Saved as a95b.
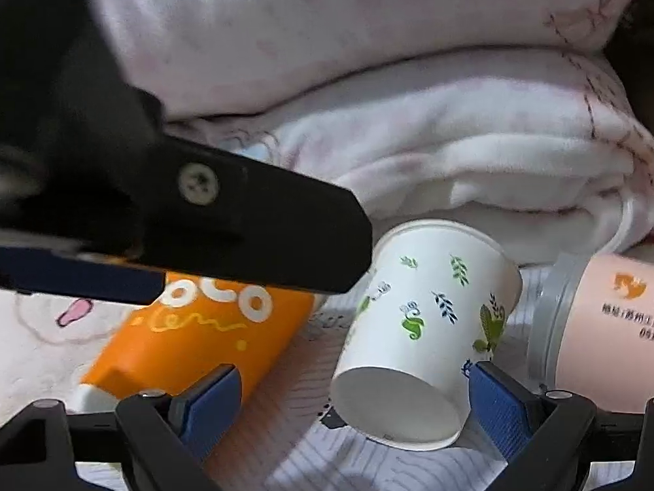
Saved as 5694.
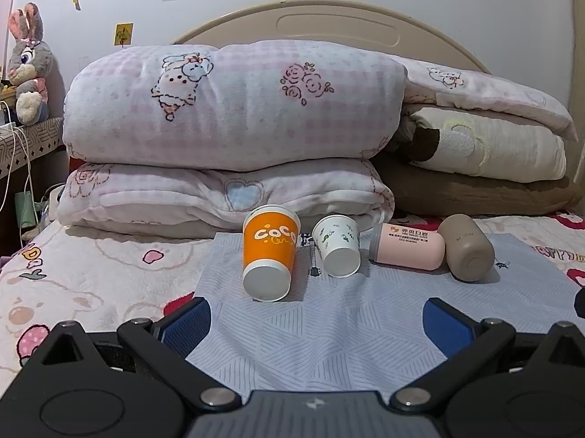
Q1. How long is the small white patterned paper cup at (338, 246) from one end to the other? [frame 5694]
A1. 96 millimetres

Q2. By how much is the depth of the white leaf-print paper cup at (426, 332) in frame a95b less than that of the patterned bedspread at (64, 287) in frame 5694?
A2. 218 millimetres

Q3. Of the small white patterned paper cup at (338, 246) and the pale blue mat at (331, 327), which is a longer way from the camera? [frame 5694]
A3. the small white patterned paper cup

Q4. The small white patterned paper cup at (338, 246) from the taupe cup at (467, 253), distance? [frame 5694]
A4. 187 millimetres

